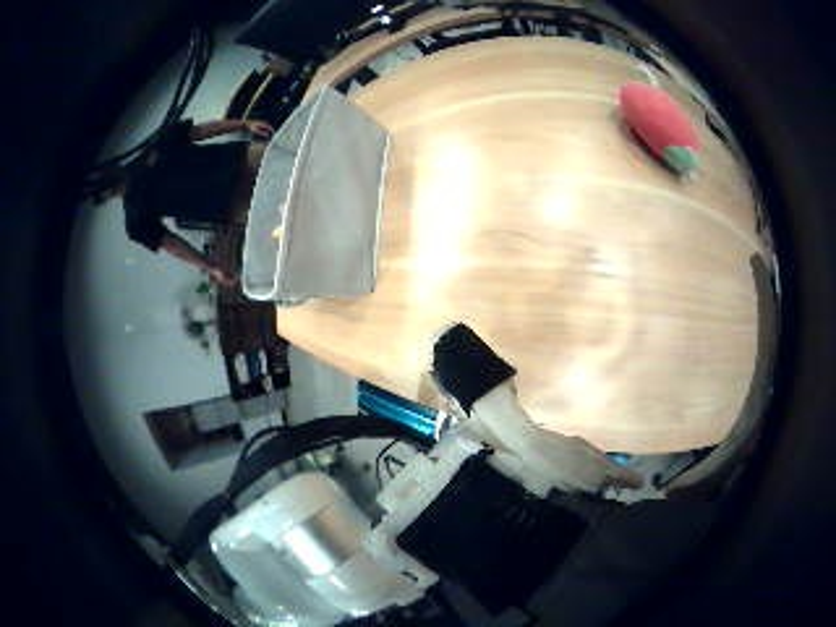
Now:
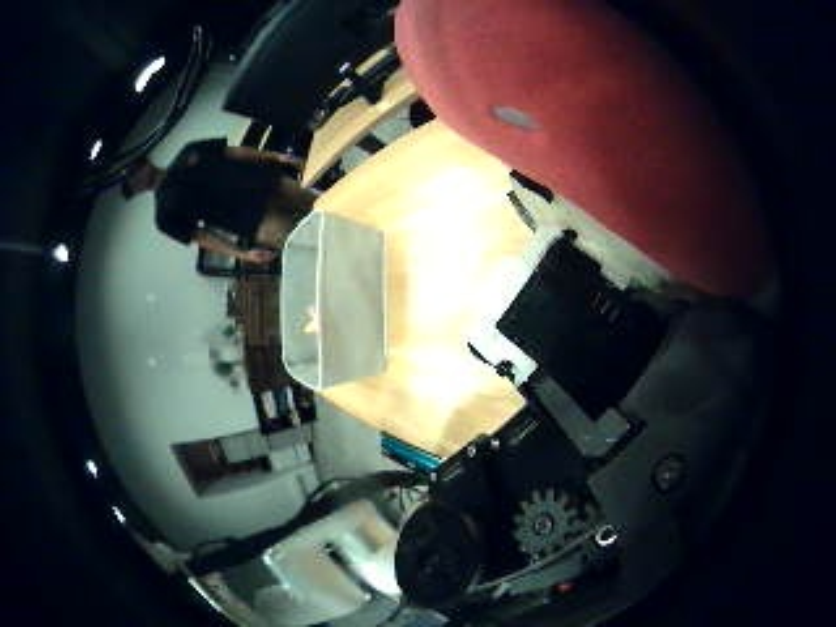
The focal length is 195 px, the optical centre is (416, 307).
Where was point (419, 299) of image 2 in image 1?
[426, 192]
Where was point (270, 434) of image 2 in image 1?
[242, 401]
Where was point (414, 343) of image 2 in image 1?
[413, 249]
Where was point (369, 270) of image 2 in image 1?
[365, 160]
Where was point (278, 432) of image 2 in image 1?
[250, 398]
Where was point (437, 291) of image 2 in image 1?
[452, 180]
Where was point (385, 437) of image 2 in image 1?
[363, 391]
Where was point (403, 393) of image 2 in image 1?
[392, 321]
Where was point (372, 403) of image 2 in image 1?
[348, 342]
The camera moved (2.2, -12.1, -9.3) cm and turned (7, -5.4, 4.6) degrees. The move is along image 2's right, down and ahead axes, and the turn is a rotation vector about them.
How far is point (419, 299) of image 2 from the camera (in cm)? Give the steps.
In image 1: (426, 192)
Lens distortion: too large to triangulate
Depth by eye: about 37.3 cm
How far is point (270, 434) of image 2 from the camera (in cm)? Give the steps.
In image 1: (242, 401)
Lens distortion: too large to triangulate
Depth by eye: about 188.1 cm
